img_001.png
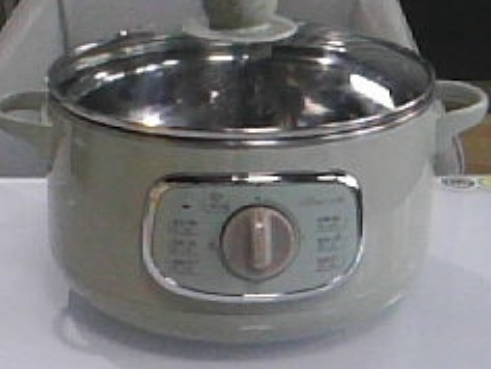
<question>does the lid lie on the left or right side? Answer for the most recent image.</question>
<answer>left</answer>
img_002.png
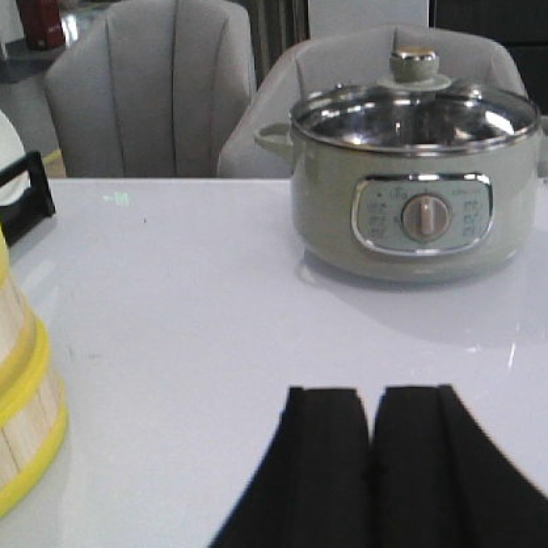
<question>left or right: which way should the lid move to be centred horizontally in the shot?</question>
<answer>left</answer>
